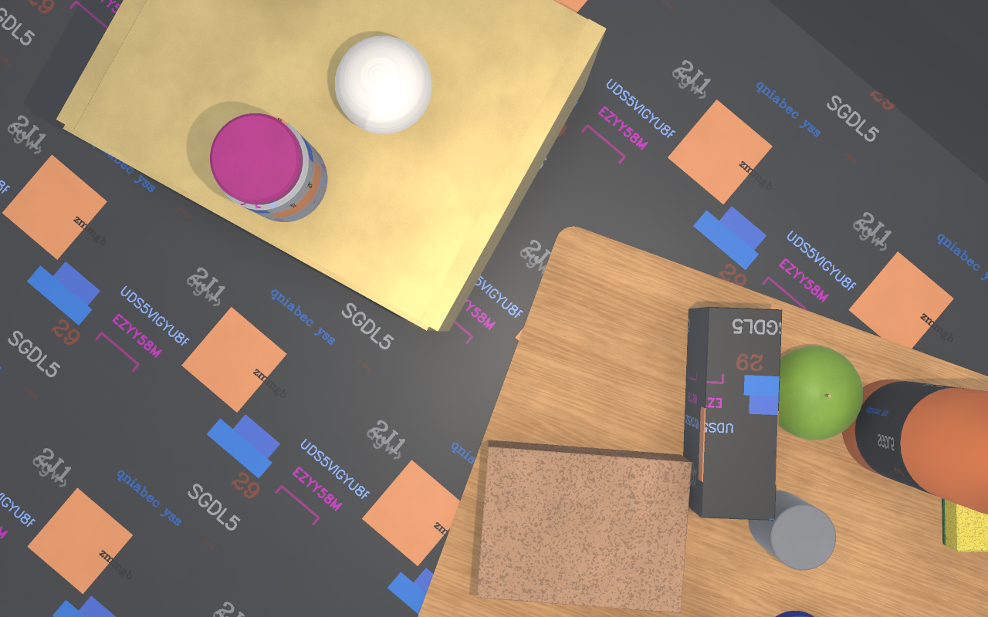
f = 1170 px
what depth is the box at (x=584, y=527) at The box at (x=584, y=527) sits about 1005 mm away.
Is the cylinder at (x=796, y=533) less than 510 mm from the camera? No
Camera-to-jar at (x=268, y=167) range? Approximately 747 mm.
Which lies at the greater depth: the spot at (x=37, y=128) or the ball at (x=383, y=85)? the spot at (x=37, y=128)
I want to know how far the box at (x=584, y=527) is from the jar at (x=268, y=167). About 440 mm, straight-line.
If you stretched a string from the cylinder at (x=796, y=533) straight to the ball at (x=383, y=85), how long would it be? Just about 509 mm.
Of the two, the spot at (x=201, y=88) and the spot at (x=601, y=48), which one is farther back? The spot at (x=601, y=48) is farther.
What's the spatial distance between the spot at (x=485, y=490) and the spot at (x=601, y=48)? Close to 417 mm.
